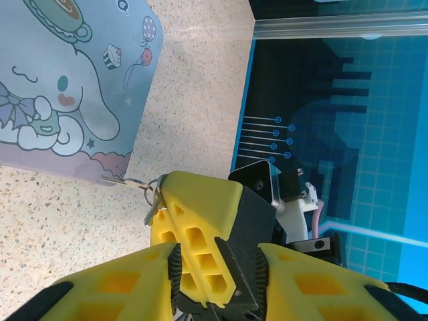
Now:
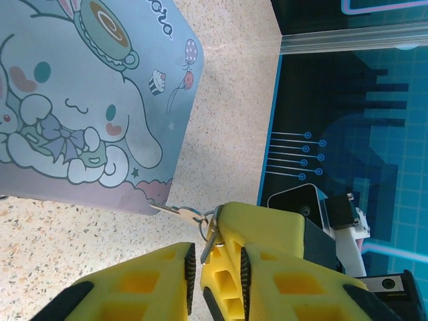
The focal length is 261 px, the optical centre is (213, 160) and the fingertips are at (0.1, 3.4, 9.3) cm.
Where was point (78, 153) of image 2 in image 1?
[28, 120]
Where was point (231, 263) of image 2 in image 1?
[173, 224]
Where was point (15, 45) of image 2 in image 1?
out of view
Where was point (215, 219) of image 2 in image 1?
[159, 187]
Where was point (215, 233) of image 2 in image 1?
[158, 198]
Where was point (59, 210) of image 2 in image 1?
[18, 184]
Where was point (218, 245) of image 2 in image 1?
[161, 208]
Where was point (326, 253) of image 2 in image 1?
[261, 214]
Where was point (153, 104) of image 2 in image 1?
[108, 78]
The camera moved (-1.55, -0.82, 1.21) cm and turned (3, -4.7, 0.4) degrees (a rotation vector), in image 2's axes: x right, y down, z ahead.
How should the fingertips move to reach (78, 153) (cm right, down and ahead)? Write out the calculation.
Match in image 1: (28, 120)
Lens distortion: small
Corrected for the turn = (28, 120) rotated by (-3, 4.7, -0.4) degrees = (59, 137)
Disparity in x = 59 − 78 = -19 px
Pixels from centre = 59 − 213 = -154 px
Depth = (focal length × move right − pixels from centre × move ahead) ÷ disparity = (261 × (-1.55) − (-154) × 1.21) ÷ (-19) = (-404.55 − (-186.34)) ÷ (-19) = -218.21 ÷ (-19) = 11.5 cm
Right of the camera = (x − centre x) × depth ÷ focal length = (78 − 213) × 11.5 ÷ 261 = -5.9 cm
Down from the camera = (y − centre y) × depth ÷ focal length = (153 − 160) × 11.5 ÷ 261 = -0.3 cm
From the fingertips = (right, down, depth) − fingertips = (-5.9, -0.3, 11.5) − (0.1, 3.4, 9.3) = (-6.0, -3.7, 2.2) cm
Between the fingers? no
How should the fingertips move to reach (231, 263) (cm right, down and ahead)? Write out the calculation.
Match in image 1: (173, 224)
Lens distortion: small
Corrected for the turn = (173, 224) rotated by (-3, 4.7, -0.4) degrees = (195, 238)
Disparity in x = 195 − 231 = -36 px
Pixels from centre = 195 − 213 = -18 px
Depth = (focal length × move right − pixels from centre × move ahead) ÷ disparity = (261 × (-1.55) − (-18) × 1.21) ÷ (-36) = (-404.55 − (-21.78)) ÷ (-36) = -382.77 ÷ (-36) = 10.6 cm
Right of the camera = (x − centre x) × depth ÷ focal length = (231 − 213) × 10.6 ÷ 261 = 0.7 cm
Down from the camera = (y − centre y) × depth ÷ focal length = (263 − 160) × 10.6 ÷ 261 = 4.2 cm
From the fingertips = (right, down, depth) − fingertips = (0.7, 4.2, 10.6) − (0.1, 3.4, 9.3) = (0.6, 0.8, 1.3) cm
Between the fingers? maybe
